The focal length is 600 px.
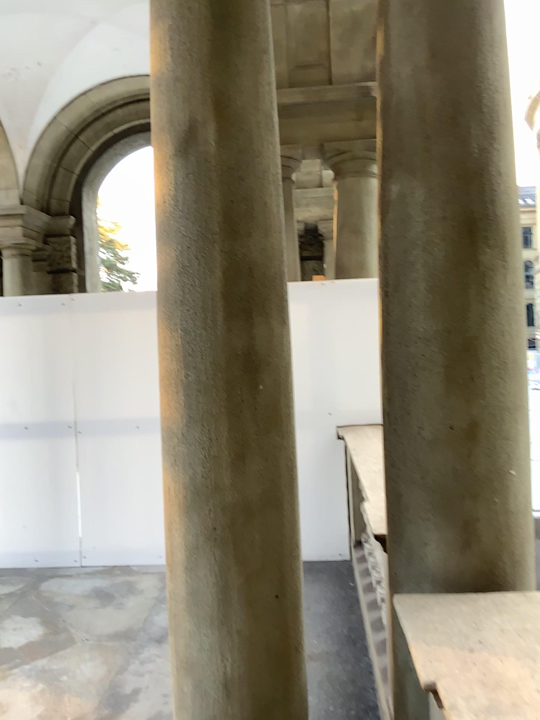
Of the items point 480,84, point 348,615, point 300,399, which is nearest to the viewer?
point 480,84

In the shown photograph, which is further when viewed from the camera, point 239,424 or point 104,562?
point 104,562

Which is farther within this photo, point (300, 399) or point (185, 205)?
point (300, 399)

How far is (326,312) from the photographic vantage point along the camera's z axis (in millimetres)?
4461

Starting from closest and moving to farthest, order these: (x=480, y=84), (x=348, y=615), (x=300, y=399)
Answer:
(x=480, y=84)
(x=348, y=615)
(x=300, y=399)

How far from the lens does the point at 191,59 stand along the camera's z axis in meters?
1.63

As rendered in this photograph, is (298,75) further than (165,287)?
Yes

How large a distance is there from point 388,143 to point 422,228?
0.86 feet

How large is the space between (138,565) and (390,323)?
353cm

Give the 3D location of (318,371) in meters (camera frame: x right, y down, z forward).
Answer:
(0.37, 0.14, 4.46)

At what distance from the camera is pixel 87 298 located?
4.63 m

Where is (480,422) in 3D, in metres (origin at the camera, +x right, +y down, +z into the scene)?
(0.56, 0.19, 1.58)

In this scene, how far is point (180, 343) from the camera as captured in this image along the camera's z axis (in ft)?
5.43

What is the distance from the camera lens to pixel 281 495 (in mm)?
1690

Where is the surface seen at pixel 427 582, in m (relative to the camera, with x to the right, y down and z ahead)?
(0.43, 0.63, 1.63)

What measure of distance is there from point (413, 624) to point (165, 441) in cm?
79

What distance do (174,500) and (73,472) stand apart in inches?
128

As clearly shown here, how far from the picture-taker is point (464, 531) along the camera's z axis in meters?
1.59

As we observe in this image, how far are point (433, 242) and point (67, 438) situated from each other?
375 centimetres

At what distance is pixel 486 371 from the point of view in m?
1.58

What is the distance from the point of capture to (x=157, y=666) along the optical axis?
3.12 meters

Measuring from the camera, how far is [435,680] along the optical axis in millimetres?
1157

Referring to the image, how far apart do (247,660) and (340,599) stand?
2308 mm
